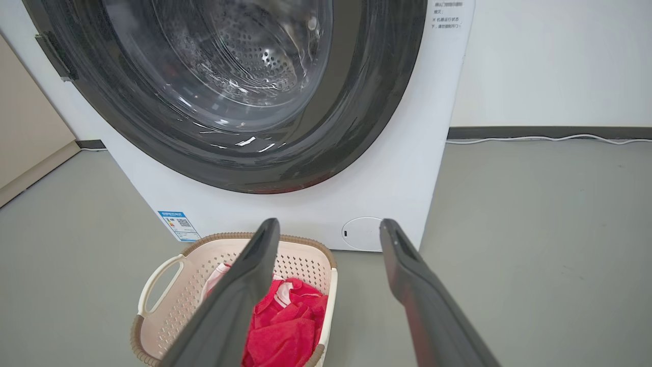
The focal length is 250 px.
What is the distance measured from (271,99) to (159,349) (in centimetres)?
40.5

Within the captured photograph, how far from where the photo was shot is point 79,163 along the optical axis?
1.14m

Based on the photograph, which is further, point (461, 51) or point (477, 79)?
point (477, 79)

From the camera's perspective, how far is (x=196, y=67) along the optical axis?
1.180ft

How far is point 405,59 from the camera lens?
262 mm

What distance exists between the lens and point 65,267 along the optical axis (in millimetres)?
655

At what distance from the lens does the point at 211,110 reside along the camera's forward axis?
0.38 meters

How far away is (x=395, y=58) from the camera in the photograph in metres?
0.26

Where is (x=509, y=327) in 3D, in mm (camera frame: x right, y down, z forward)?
(303, 202, 412)

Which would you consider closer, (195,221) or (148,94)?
(148,94)

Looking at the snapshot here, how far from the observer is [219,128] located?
0.39 meters

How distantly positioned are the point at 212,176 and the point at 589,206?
832 mm

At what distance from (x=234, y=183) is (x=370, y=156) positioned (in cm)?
22.5

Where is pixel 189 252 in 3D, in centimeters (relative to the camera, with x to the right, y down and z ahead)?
(-24.8, 8.6, 46.1)

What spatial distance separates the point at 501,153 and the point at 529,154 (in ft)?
0.26

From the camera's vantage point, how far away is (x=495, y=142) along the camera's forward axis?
831 mm
